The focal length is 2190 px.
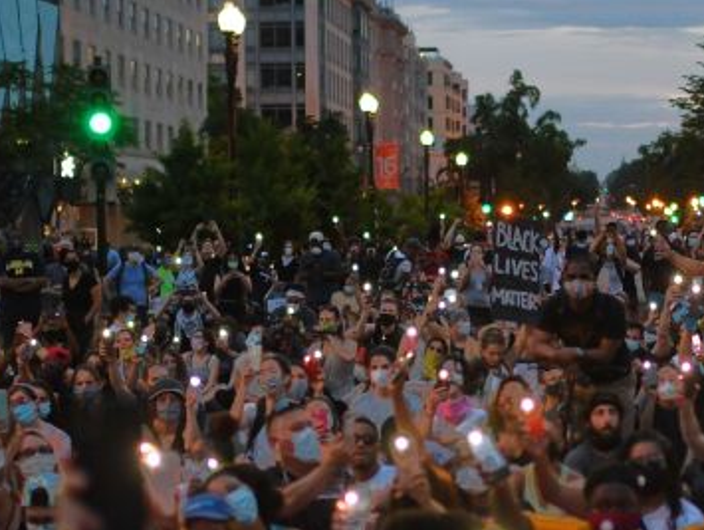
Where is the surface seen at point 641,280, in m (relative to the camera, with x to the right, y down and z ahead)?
(3.92, 0.21, 29.56)

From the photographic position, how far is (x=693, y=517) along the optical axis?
979cm

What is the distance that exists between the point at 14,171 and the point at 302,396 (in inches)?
1648

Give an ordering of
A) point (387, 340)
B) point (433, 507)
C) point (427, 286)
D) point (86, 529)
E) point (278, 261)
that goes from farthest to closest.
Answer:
point (278, 261), point (427, 286), point (387, 340), point (433, 507), point (86, 529)

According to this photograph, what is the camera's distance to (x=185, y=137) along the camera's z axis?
45.4 metres

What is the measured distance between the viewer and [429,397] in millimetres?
12779

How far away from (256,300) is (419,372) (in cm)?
1555

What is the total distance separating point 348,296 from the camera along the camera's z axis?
25738 mm

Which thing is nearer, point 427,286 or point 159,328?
point 159,328

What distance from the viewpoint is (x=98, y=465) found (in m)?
3.50

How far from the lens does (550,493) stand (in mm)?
9721

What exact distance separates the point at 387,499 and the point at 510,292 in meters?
7.81

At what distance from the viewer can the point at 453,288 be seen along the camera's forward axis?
22.9 metres

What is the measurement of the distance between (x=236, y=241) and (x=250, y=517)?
35946 mm

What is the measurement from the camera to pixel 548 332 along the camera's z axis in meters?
13.4

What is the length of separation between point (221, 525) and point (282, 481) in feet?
10.5

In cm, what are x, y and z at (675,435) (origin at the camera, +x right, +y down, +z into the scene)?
(189, 99, 1271)

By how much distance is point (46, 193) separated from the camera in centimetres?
7434

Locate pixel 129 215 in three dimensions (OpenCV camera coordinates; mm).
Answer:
(-4443, -981, 44709)

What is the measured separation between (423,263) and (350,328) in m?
20.6

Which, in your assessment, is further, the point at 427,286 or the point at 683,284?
the point at 427,286

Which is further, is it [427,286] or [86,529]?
[427,286]

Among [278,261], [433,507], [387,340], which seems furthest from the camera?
[278,261]
